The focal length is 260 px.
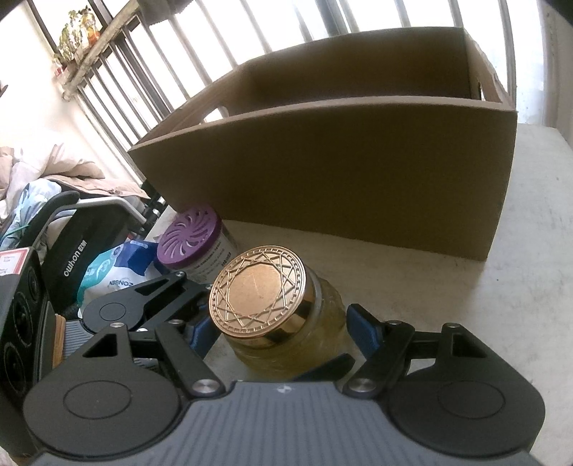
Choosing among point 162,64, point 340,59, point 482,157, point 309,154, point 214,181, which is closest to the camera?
point 482,157

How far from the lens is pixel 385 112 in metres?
0.11

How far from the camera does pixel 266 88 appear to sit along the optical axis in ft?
1.40

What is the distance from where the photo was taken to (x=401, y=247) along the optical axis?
194 mm

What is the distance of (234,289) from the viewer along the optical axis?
5.21 inches

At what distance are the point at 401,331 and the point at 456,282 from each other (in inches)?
4.21

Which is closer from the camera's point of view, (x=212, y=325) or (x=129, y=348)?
(x=129, y=348)

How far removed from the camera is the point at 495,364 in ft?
0.18

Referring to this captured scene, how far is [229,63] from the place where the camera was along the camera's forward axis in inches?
24.95

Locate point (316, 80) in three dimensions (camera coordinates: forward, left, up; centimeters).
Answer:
(37.3, -5.3, 26.8)

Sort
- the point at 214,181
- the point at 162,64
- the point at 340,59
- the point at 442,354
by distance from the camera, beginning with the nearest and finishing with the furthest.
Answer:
the point at 442,354
the point at 214,181
the point at 340,59
the point at 162,64

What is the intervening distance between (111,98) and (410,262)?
4.334ft

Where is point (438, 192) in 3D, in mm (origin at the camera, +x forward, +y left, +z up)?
(133, -89, 30)

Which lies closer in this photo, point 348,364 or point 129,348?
point 129,348

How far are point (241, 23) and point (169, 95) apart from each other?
0.42 m

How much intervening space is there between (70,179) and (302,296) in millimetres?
718

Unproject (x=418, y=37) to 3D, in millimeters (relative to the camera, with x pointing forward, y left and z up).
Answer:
(241, -180, 277)

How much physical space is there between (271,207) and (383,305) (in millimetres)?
126

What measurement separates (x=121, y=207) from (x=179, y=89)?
1.669 feet

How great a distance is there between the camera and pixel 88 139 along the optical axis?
45.14 inches

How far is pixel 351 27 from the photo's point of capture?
0.45 m

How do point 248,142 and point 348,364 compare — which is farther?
point 248,142

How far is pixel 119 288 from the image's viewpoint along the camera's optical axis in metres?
0.21
